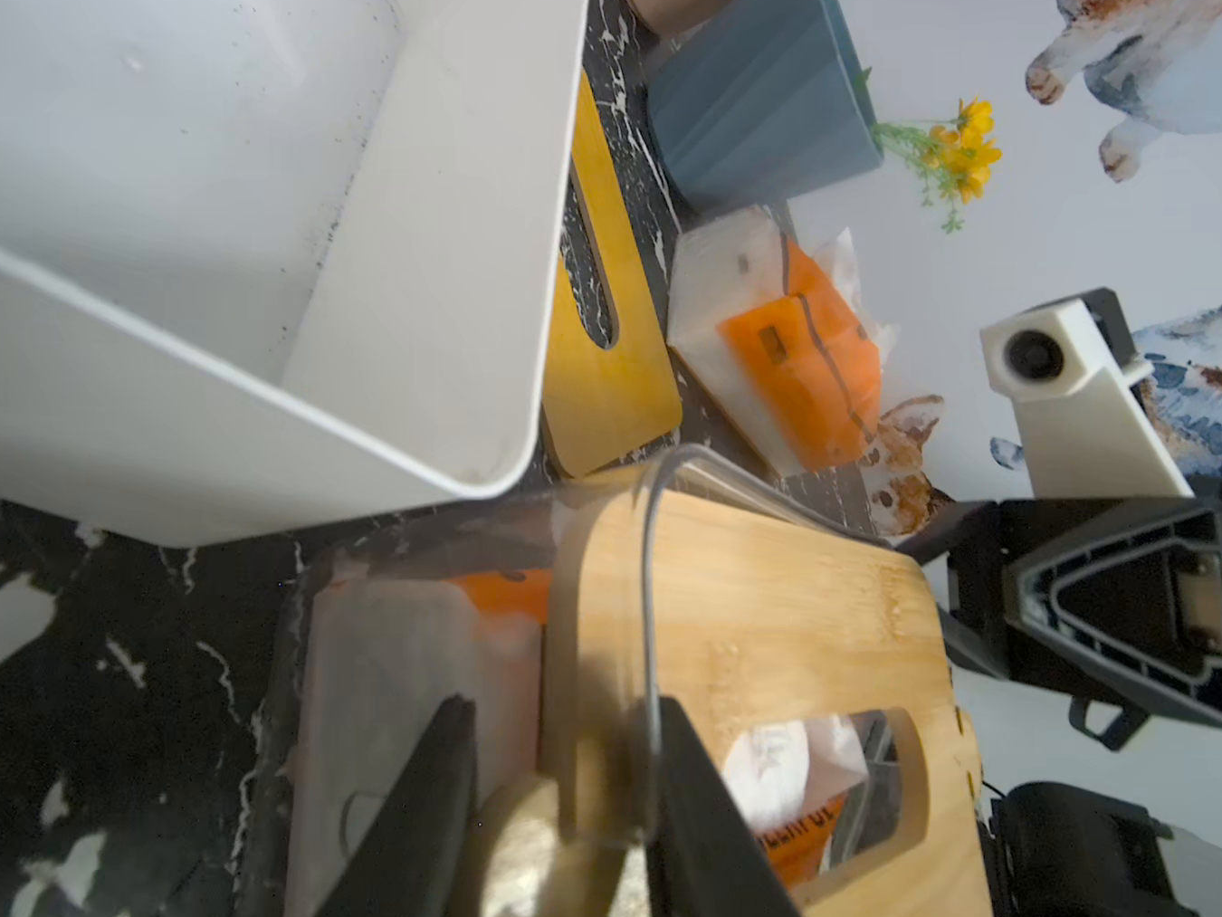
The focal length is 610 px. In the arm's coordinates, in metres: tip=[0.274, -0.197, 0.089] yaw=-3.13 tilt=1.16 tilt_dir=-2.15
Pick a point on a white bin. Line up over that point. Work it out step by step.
White bin: at (145, 125)
Spot straight below the gripper: (564, 730)
Error right in the image ≈ -0.059 m
Error up in the image ≈ 0.122 m
Image right, in the arm's axes = (cos(yaw), sin(yaw)) = (cos(-3.13), sin(-3.13)) = (-1.000, -0.012)
Image up, in the arm's axes = (-sin(yaw), cos(yaw)) = (0.012, -1.000)
Move = error right × image right + error up × image up = -0.059 × (-1.000, -0.012) + 0.122 × (0.012, -1.000) = (0.060, -0.121) m
New position = tip + move = (0.274, -0.197) + (0.060, -0.121) = (0.334, -0.318) m
Distance to move = √(0.060² + (-0.121)²) = 0.135 m
Already lined up (within 0.02 m)? 0.135 ≥ 0.02, so no
